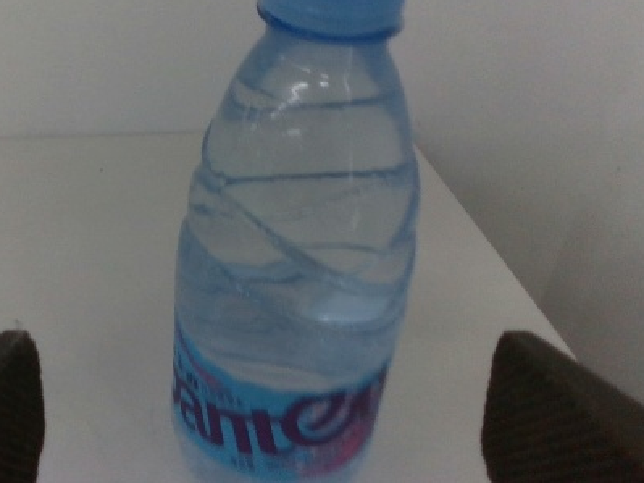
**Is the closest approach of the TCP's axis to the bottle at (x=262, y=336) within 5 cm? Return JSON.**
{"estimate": true}

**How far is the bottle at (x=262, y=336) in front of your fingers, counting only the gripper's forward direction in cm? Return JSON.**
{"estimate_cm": 6.1}

